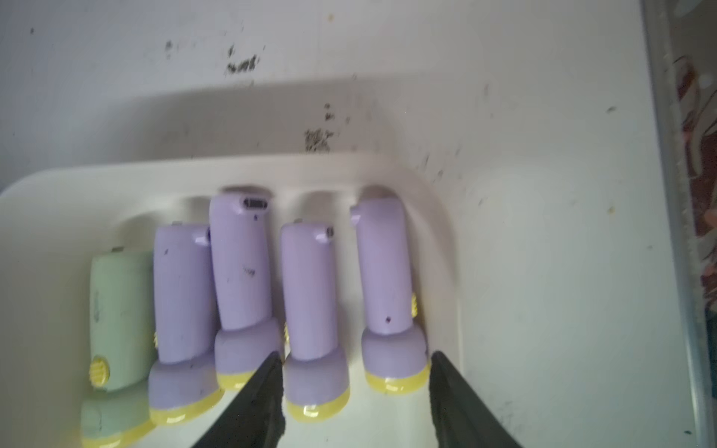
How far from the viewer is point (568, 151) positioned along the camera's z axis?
8.18 inches

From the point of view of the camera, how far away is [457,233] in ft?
0.680

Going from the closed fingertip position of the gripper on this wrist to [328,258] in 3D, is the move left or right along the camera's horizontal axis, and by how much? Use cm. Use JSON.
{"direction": "left", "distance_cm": 1.9}

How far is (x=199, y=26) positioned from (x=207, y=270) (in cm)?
18.6

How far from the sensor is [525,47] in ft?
0.680

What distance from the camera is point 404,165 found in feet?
0.678

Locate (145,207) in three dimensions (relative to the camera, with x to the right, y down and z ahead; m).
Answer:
(-0.173, -0.011, 0.206)

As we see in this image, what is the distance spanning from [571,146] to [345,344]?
24.0 centimetres

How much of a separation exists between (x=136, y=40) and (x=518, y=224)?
0.345 meters

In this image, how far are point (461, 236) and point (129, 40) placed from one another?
0.312 meters

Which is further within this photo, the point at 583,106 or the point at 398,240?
the point at 583,106

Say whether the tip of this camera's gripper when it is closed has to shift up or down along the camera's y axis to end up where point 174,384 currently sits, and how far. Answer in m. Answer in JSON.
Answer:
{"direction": "down", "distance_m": 0.047}

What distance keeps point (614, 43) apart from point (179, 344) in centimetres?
39.7

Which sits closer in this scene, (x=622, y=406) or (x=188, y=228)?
(x=188, y=228)

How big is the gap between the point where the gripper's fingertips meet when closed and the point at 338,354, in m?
0.082

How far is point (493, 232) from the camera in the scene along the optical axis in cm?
20.8

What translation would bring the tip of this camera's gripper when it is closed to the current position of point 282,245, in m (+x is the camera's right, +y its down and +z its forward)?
(-0.050, -0.035, 0.075)

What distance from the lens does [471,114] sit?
207mm

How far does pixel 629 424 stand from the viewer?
0.687 feet

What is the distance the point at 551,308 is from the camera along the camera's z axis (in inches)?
8.21

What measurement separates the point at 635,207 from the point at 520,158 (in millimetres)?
103

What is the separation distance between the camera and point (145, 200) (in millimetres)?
201

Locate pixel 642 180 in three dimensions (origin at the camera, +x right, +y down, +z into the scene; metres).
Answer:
(0.238, -0.032, 0.208)

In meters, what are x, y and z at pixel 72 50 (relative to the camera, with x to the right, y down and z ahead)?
(-0.234, -0.131, 0.206)

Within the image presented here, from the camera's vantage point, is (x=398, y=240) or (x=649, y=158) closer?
(x=398, y=240)
